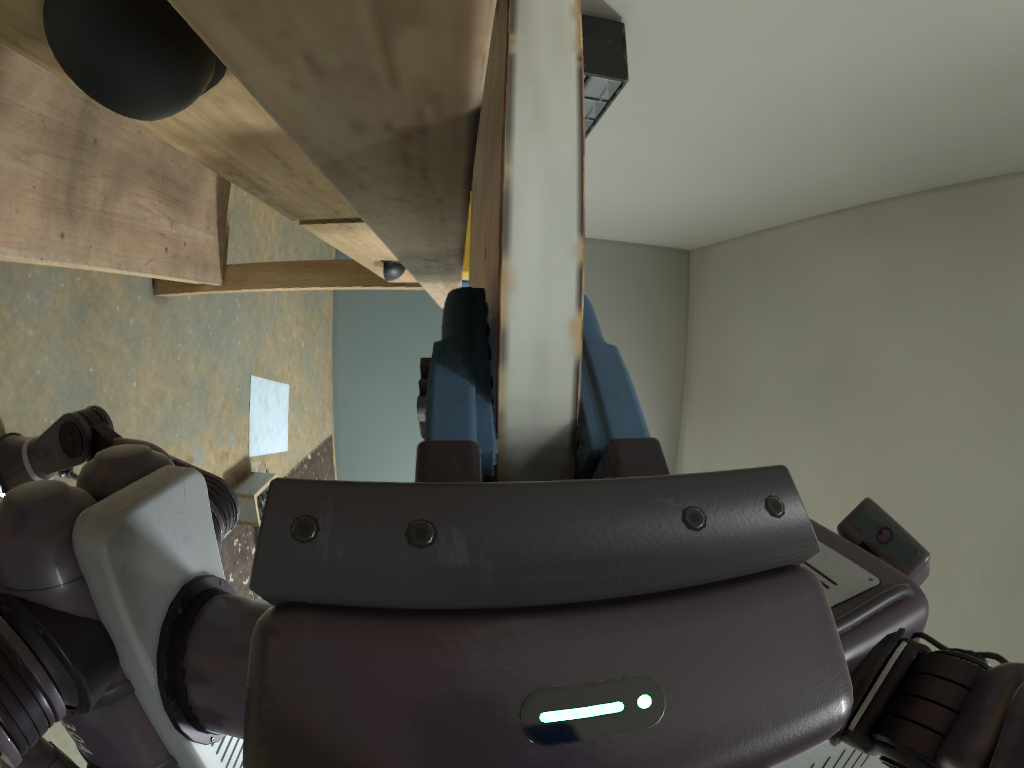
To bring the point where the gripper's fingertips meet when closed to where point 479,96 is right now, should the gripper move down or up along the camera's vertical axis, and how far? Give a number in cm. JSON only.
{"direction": "up", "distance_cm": 4.7}

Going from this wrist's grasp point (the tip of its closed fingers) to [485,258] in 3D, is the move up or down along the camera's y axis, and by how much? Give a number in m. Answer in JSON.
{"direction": "up", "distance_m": 0.024}

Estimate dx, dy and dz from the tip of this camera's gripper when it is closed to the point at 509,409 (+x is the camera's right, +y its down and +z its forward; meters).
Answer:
(-0.001, 0.018, -0.043)

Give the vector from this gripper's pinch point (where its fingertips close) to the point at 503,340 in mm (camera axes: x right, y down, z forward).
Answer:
(-2, 5, -45)

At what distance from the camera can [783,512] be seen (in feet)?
0.22

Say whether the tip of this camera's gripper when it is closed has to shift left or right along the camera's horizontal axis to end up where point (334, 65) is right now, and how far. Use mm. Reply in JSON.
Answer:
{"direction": "left", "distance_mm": 32}

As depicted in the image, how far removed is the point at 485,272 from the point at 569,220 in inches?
1.87

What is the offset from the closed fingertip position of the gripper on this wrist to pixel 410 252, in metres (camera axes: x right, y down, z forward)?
(-0.066, -0.072, 0.142)

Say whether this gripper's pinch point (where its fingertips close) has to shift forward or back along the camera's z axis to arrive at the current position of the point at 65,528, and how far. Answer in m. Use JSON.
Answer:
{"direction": "forward", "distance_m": 0.085}

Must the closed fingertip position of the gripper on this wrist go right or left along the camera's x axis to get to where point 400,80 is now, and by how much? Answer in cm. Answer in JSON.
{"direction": "left", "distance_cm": 2.1}

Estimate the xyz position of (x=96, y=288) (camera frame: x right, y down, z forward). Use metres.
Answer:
(-0.967, -0.222, 0.694)

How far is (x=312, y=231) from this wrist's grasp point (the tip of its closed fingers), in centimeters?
40.2

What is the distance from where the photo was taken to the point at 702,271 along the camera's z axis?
9.670 feet

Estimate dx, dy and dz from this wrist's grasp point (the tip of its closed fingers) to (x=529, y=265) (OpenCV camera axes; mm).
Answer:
(3, -10, -47)

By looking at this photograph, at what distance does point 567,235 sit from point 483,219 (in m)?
0.07

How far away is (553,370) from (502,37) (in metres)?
0.08

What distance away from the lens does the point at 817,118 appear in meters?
0.90

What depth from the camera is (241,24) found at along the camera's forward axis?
0.04m

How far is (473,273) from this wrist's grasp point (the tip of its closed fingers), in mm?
114

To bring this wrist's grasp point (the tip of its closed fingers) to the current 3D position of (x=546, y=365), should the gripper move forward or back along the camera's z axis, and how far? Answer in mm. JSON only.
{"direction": "back", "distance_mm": 44}
